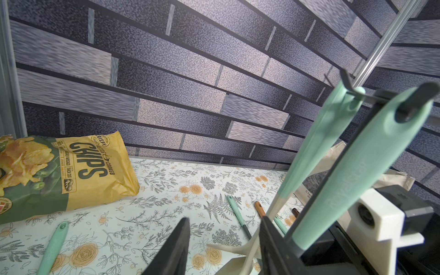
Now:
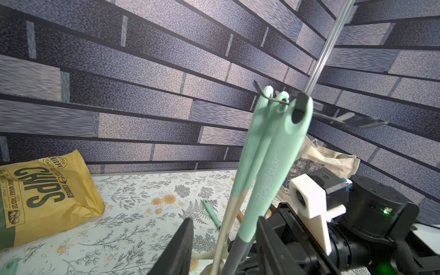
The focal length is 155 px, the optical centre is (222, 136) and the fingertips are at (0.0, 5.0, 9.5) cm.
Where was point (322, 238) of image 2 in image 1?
[384, 266]
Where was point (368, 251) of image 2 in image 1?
out of view
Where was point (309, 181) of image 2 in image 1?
[380, 198]
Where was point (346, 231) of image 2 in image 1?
[407, 264]
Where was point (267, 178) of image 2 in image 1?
[346, 184]
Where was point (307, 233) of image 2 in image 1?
[360, 255]
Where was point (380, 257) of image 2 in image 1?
out of view
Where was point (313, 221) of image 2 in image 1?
[377, 244]
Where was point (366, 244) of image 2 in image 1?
out of view
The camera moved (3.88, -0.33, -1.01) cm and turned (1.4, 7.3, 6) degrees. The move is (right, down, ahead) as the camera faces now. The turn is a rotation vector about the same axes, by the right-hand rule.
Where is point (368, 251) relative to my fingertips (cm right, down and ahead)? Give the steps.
In image 1: out of view, so can't triangulate
Depth ≈ 20.6 cm
Right of the camera ≈ 19.6 cm
Down from the camera ≈ 14.5 cm
From the fingertips = (right, down, depth) - fingertips = (19.6, 14.5, 20.6) - (0.0, 5.0, 9.5) = (19.6, 9.5, 11.1) cm
Between the fingers? no
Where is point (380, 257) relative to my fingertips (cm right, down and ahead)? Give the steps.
In image 1: out of view, so can't triangulate
Depth ≈ 20.5 cm
Right of the camera ≈ 21.1 cm
Down from the camera ≈ 15.1 cm
From the fingertips = (right, down, depth) - fingertips = (21.1, 15.1, 20.5) - (0.0, 5.0, 9.5) = (21.1, 10.1, 11.0) cm
Between the fingers? no
